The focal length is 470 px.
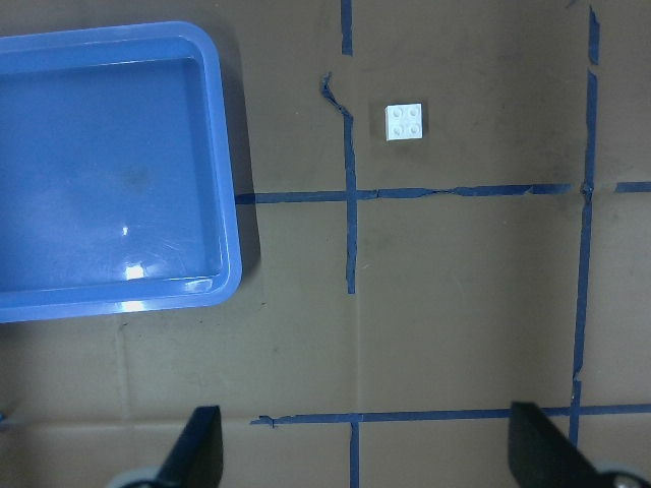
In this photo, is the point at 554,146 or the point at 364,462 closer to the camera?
the point at 554,146

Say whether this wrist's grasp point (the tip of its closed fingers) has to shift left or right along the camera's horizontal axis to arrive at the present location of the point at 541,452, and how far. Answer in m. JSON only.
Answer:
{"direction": "right", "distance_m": 0.044}

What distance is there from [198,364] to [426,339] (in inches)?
9.50

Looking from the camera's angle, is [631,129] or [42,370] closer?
[631,129]

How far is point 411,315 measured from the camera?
0.491 meters

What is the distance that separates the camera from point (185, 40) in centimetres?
42.2

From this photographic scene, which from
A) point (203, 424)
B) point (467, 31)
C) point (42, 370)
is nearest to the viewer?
point (203, 424)

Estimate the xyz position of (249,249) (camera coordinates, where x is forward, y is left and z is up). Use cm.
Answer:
(48.1, 7.9, -0.6)

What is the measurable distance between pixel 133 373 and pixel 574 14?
1.865 ft

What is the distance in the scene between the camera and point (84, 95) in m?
0.458

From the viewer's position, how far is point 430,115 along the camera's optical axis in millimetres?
461

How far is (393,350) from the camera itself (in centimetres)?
49.7

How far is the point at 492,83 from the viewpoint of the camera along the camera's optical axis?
45.6 cm

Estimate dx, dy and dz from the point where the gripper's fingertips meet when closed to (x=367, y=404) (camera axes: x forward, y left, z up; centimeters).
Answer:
(34.6, -3.1, -11.4)

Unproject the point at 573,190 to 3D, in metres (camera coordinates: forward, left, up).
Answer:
(0.471, -0.245, 0.053)

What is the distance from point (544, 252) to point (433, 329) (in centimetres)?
13.7

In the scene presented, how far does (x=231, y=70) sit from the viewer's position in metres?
0.455

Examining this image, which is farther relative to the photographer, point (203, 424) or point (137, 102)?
point (137, 102)

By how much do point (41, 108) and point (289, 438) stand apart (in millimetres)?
422

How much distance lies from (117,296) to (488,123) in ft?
1.324

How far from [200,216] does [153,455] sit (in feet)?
0.890

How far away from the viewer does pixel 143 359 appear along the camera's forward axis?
50.0 centimetres

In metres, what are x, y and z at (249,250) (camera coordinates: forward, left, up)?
(0.481, 0.079, -0.007)

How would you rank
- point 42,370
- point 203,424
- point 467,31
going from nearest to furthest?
1. point 203,424
2. point 467,31
3. point 42,370

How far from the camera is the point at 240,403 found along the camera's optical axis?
19.95 inches

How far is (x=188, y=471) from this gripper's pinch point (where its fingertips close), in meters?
0.066

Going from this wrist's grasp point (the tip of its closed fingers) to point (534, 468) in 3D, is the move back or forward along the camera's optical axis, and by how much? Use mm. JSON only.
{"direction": "back", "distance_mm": 33}
